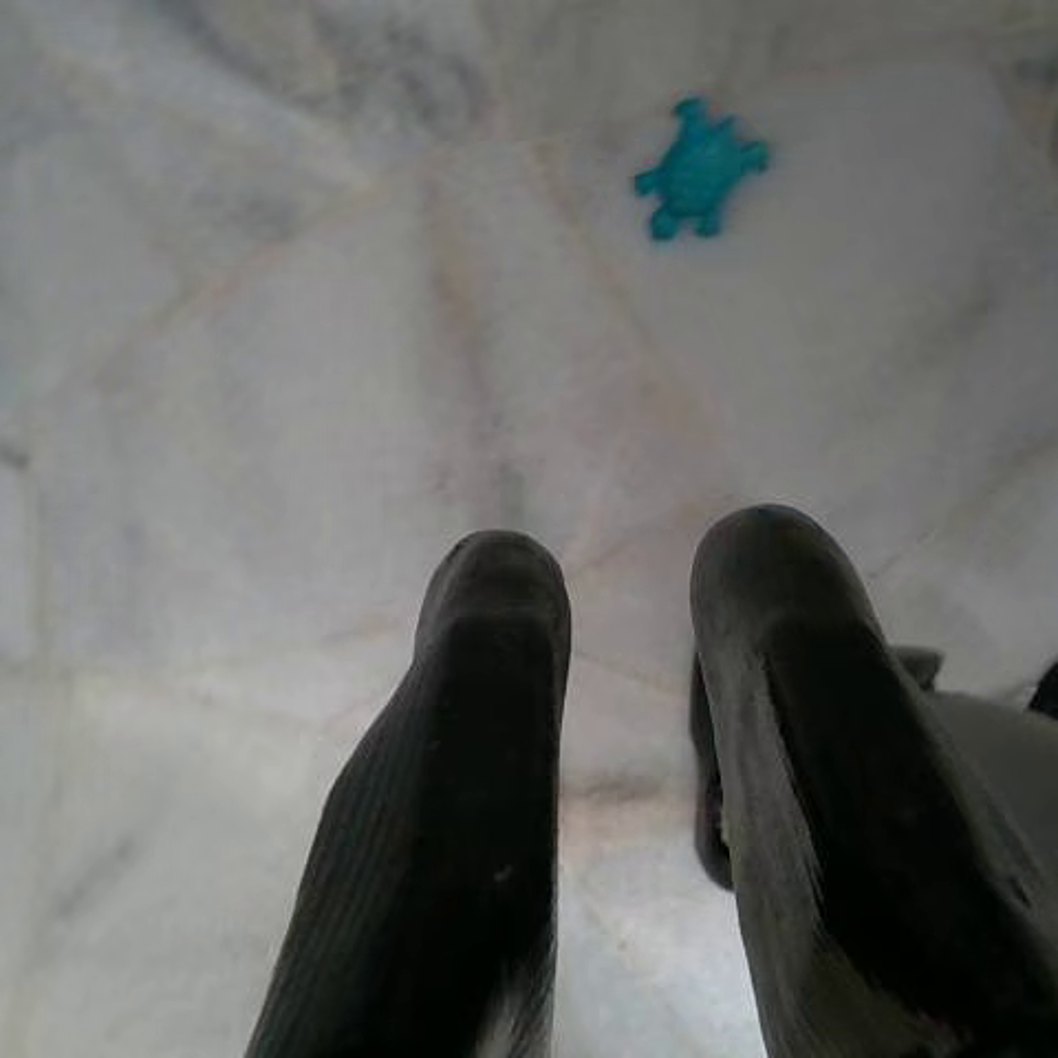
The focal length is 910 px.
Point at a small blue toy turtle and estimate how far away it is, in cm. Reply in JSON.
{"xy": [704, 164], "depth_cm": 59.7}
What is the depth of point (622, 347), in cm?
61.1
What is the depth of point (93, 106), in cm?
63.0
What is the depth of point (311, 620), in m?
0.652
